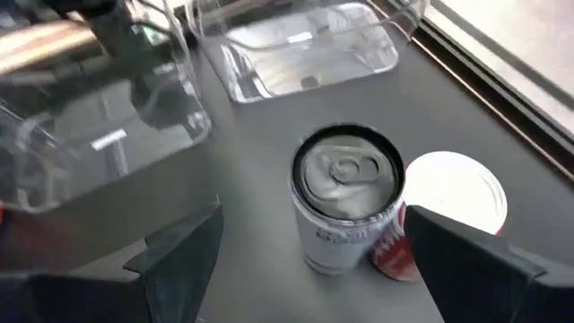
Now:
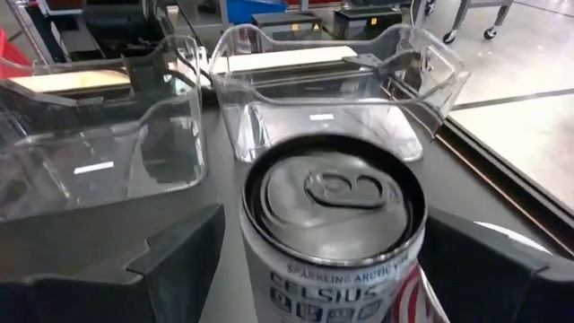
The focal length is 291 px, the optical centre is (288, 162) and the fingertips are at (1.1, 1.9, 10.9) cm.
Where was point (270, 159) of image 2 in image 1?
[302, 151]
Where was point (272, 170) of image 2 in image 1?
[305, 160]
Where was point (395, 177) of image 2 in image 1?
[384, 152]
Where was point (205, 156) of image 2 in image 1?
[204, 104]
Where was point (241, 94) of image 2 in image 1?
[220, 37]
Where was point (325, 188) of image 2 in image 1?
[343, 173]
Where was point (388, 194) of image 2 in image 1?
[382, 169]
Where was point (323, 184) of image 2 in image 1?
[341, 170]
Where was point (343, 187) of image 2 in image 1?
[354, 170]
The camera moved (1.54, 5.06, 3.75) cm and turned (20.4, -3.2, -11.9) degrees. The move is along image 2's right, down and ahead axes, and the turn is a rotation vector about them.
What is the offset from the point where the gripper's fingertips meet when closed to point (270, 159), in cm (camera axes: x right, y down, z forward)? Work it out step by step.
In image 1: (302, 151)
Lens distortion: small
With the camera's turn undone = (302, 151) rotated by (-20.4, 3.2, 11.9) degrees = (310, 262)
Disparity in y = 262 - 159 = 103 px
Pixels from centre = 262 - 162 = 100 px
Depth = (focal length * move down - pixels from centre * move ahead) / disparity = (291 * 5.06 - 100 * 3.75) / 103 = (1472.46 - 375) / 103 = 1097.46 / 103 = 10.7 cm
Right of the camera = (x - centre x) * depth / focal length = (270 - 288) * 10.7 / 291 = -0.7 cm
Down from the camera = (y - centre y) * depth / focal length = (159 - 162) * 10.7 / 291 = -0.1 cm
Offset = (right, down, depth) - fingertips = (-0.7, -0.1, 10.7) - (1.1, 1.9, 10.9) = (-1.8, -2.0, -0.2) cm
Would closing now pinch that exact spot? no
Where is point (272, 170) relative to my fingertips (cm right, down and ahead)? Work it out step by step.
In image 1: (305, 160)
Lens distortion: small
With the camera's turn undone = (305, 160) rotated by (-20.4, 3.2, 11.9) degrees = (312, 273)
Disparity in y = 273 - 170 = 103 px
Pixels from centre = 273 - 162 = 111 px
Depth = (focal length * move down - pixels from centre * move ahead) / disparity = (291 * 5.06 - 111 * 3.75) / 103 = (1472.46 - 416.25) / 103 = 1056.21 / 103 = 10.3 cm
Right of the camera = (x - centre x) * depth / focal length = (272 - 288) * 10.3 / 291 = -0.6 cm
Down from the camera = (y - centre y) * depth / focal length = (170 - 162) * 10.3 / 291 = 0.3 cm
Offset = (right, down, depth) - fingertips = (-0.6, 0.3, 10.3) - (1.1, 1.9, 10.9) = (-1.7, -1.6, -0.6) cm
Would closing now pinch that exact spot? maybe
